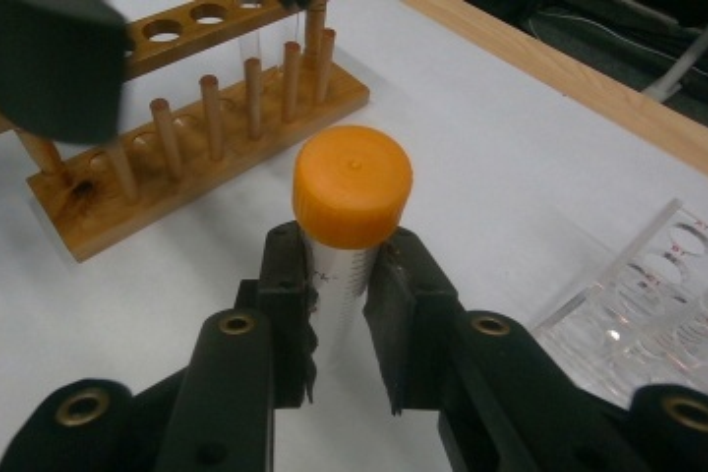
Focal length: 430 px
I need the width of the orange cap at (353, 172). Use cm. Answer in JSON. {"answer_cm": 1.6}
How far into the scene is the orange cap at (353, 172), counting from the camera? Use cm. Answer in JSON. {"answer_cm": 6.0}
